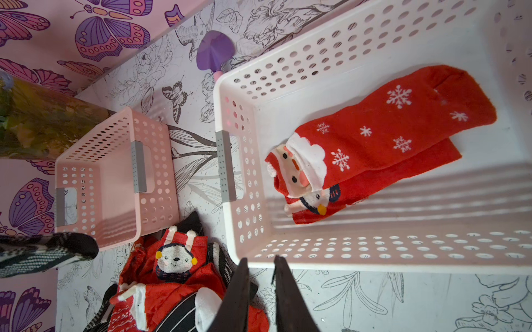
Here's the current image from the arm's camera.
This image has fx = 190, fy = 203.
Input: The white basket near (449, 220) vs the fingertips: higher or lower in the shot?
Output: The white basket near (449, 220) is higher in the shot.
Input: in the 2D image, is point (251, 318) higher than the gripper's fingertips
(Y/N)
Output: N.
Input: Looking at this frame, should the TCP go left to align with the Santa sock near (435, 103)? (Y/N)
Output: N.
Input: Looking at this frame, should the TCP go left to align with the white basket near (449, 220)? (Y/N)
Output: N.
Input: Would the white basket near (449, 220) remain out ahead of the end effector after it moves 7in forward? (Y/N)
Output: N.
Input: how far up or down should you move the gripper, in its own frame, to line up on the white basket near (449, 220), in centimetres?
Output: Go 4.4cm down.
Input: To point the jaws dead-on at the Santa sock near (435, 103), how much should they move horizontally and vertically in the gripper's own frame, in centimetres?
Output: Move 16.2cm right and 5.6cm up.
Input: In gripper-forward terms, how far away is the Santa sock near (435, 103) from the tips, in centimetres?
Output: 11.9cm in the pointing direction.
